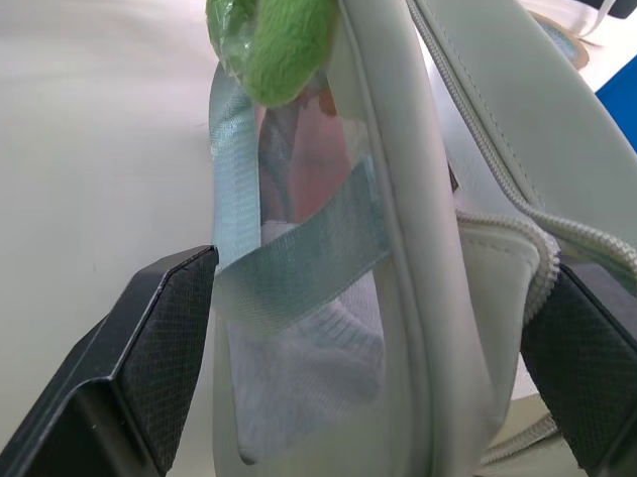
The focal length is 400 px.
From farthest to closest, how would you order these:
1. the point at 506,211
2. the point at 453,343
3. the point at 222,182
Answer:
1. the point at 222,182
2. the point at 506,211
3. the point at 453,343

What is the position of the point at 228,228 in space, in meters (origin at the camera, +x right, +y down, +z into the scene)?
(-0.033, -0.004, 0.145)

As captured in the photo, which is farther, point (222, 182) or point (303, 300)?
point (222, 182)

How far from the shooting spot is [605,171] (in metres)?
0.089

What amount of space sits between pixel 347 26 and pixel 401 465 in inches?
3.23

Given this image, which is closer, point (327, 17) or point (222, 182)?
point (327, 17)

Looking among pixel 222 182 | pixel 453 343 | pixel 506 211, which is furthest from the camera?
pixel 222 182

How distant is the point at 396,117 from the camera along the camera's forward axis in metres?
0.070

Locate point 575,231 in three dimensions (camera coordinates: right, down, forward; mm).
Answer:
(54, -1, 83)

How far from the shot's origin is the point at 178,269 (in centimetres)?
7.8

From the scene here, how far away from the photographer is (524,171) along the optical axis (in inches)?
3.66

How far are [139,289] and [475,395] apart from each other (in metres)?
0.059

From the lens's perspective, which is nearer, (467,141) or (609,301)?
(609,301)

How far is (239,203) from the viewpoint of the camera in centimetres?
15.1

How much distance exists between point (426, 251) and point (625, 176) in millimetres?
57

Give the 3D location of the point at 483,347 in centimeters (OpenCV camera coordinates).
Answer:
(2.9, 1.9, 7.1)

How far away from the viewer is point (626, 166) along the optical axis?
0.291 feet

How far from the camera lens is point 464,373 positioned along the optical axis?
0.063 m

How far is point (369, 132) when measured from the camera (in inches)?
2.86

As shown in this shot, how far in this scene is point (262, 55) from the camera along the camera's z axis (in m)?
0.101

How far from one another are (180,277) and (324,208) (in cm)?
3.5

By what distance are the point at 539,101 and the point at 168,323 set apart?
0.098 m

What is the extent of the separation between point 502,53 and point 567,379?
0.080m
